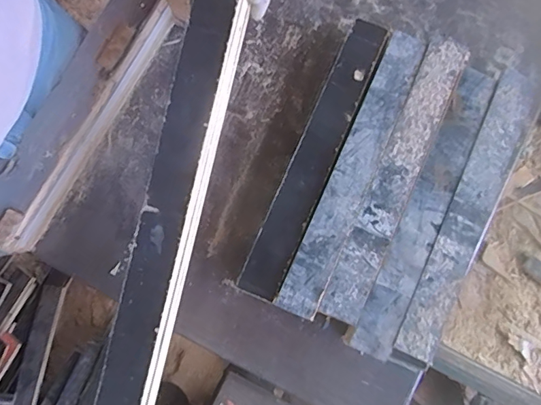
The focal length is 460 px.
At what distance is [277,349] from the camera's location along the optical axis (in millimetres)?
576

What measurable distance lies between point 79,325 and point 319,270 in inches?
40.77

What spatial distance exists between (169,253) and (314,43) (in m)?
0.373

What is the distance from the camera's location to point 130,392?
18.47 inches

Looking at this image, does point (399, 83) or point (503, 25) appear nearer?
point (399, 83)

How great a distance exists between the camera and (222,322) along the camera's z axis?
0.586m

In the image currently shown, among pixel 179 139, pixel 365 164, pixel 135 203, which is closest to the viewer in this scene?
pixel 179 139

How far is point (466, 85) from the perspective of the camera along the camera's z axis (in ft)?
1.889

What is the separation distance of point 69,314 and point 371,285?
1088 millimetres

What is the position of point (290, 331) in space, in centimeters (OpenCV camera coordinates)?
(2.5, 16.4, 57.9)

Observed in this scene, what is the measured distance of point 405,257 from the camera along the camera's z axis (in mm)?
534

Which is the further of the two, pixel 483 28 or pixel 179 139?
pixel 483 28

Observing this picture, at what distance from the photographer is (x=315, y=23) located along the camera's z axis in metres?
0.662

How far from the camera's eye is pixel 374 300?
1.723ft

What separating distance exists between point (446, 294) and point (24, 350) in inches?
45.49

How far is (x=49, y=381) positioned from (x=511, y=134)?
126.5 centimetres

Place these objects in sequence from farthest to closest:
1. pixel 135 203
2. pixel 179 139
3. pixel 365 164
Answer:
pixel 135 203 → pixel 365 164 → pixel 179 139

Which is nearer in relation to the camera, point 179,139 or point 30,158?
point 179,139

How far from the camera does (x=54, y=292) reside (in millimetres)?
1298

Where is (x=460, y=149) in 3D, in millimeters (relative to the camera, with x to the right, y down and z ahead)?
(236, -66, 559)

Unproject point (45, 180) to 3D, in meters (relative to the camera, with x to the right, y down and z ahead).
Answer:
(-0.270, -0.027, 0.567)

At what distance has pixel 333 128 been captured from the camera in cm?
57.1

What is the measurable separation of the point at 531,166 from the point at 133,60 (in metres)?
0.596
